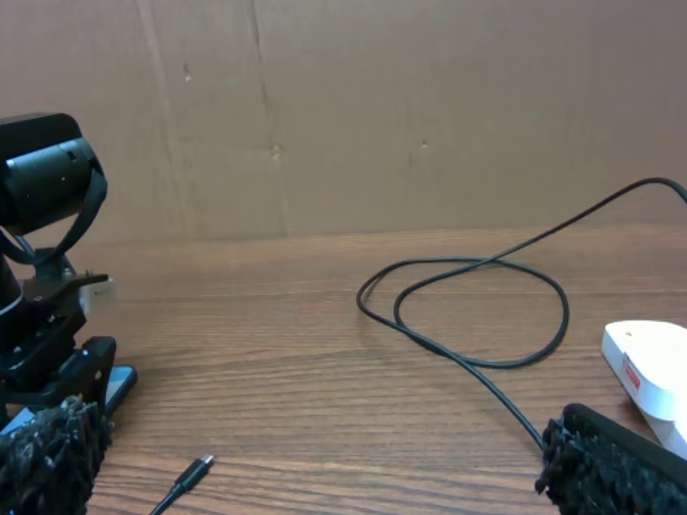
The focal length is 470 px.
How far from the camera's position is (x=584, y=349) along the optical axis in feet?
1.238

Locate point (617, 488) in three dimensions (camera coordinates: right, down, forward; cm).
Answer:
(4.5, 3.8, 7.7)

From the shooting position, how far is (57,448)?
79 millimetres

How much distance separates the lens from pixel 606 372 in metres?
0.354

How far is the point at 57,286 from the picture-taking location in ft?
1.013

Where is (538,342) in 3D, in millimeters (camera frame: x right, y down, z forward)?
(164, 71, 392)

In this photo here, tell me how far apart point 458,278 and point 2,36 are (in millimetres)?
648

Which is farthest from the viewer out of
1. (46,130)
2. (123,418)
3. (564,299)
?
(564,299)

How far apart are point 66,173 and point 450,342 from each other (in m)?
0.316

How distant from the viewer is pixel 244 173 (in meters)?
0.621

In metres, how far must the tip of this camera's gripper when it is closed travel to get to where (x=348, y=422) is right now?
0.253

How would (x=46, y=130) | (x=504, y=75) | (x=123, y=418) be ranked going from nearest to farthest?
(x=46, y=130), (x=123, y=418), (x=504, y=75)

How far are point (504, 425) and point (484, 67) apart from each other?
1.306 ft

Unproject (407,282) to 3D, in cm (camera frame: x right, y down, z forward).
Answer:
(6.8, 2.7, 50.1)

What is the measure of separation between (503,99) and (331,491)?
46.1 cm

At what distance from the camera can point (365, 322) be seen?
0.442 m

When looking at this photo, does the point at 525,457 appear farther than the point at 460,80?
No

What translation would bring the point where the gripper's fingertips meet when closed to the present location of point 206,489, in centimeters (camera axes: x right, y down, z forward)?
(-8.5, 11.4, 19.9)

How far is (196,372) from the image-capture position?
0.399 meters

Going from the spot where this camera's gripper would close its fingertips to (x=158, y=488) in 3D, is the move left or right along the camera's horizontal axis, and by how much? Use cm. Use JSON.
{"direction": "left", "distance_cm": 11.8}

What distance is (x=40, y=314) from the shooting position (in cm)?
29.3

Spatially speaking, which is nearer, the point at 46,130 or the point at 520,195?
the point at 46,130

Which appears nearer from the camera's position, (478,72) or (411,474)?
(411,474)

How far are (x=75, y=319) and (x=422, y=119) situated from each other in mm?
432

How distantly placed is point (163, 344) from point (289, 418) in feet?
0.559

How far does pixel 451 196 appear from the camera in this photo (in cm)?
60.0

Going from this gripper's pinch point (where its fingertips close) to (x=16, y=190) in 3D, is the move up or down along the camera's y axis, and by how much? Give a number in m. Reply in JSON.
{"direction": "up", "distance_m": 0.073}
